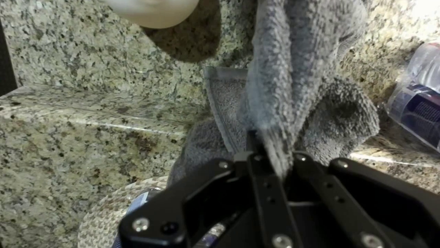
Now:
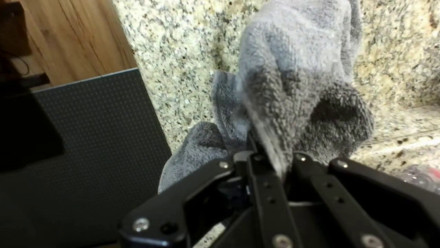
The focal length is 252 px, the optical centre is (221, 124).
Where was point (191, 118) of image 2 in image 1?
[43, 31]
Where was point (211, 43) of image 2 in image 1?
out of view
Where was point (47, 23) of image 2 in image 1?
out of view
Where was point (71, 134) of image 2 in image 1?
out of view
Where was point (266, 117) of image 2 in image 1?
moved
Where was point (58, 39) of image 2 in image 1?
out of view
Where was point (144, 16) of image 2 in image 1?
out of view
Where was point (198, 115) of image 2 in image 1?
[54, 30]
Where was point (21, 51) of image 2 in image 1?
out of view
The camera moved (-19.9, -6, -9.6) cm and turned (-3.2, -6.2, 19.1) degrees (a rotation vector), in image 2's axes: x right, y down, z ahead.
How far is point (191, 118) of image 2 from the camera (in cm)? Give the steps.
In image 1: (43, 31)
Lens distortion: small
Corrected for the turn = (43, 31) rotated by (3.2, 6.2, -19.1) degrees = (57, 78)
Parallax in x = 57 - 191 = -134 px
Pixels from centre = 57 - 221 = -164 px
Depth = (focal length * move right - pixels from centre * move ahead) / parallax = (252 * (-19.9) - (-164) * (-9.6)) / (-134) = (-5014.8 - 1574.4) / (-134) = -6589.2 / (-134) = 49.2 cm
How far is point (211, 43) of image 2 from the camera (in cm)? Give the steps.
In image 1: out of view, so can't triangulate
Depth by eye ~ 42.5 cm
